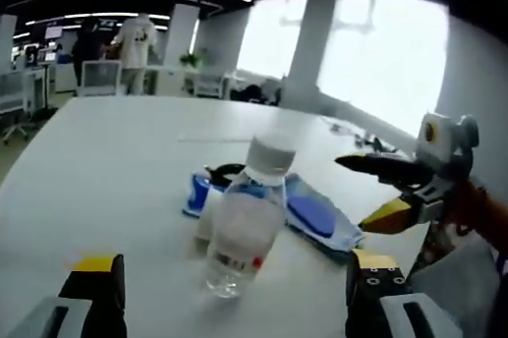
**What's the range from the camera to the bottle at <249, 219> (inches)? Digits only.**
5.9

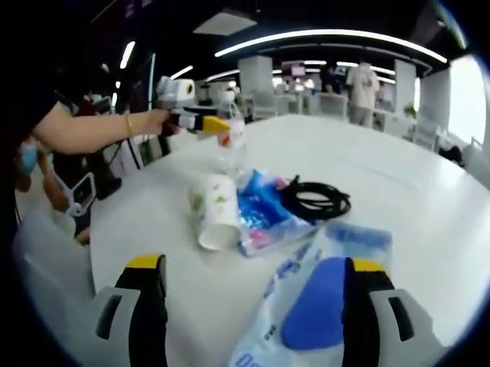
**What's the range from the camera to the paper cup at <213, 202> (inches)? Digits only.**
7.3

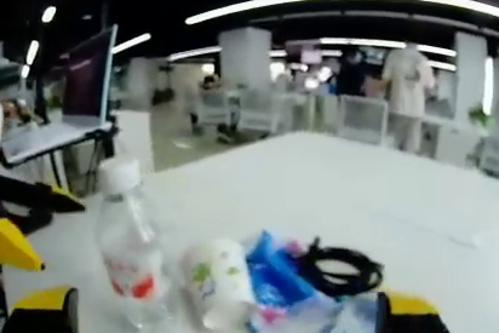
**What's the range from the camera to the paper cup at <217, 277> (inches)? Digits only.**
9.1

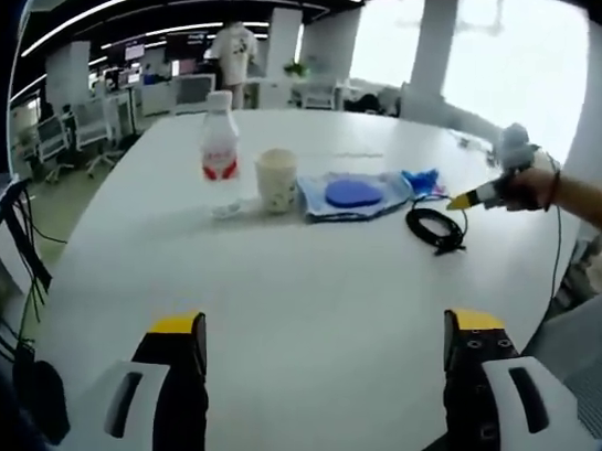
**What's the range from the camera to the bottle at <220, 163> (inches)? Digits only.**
10.8

